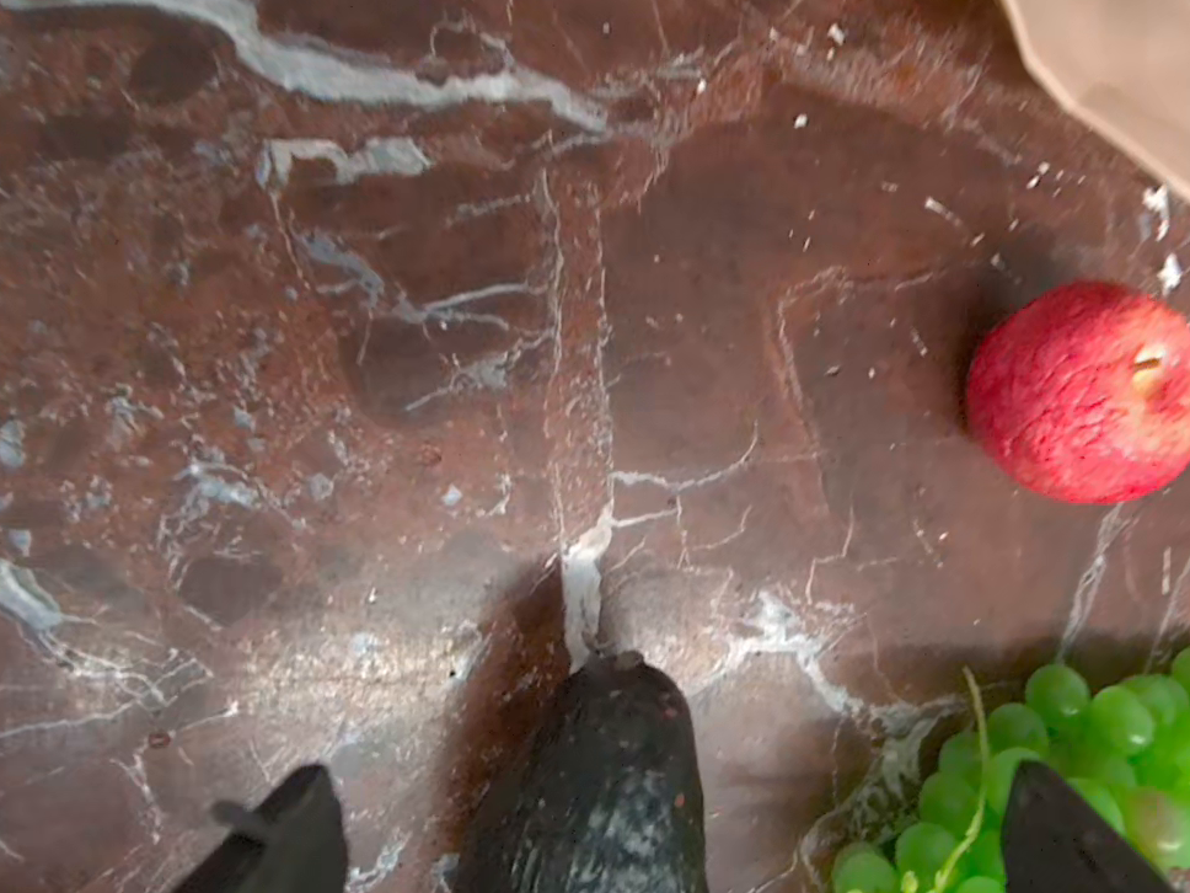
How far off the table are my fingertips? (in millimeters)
120 millimetres

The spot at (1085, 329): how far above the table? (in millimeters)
42 millimetres

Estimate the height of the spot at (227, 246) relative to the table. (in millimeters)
0 millimetres

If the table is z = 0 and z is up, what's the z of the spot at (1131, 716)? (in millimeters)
30 millimetres

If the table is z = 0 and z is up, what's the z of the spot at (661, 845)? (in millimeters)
51 millimetres

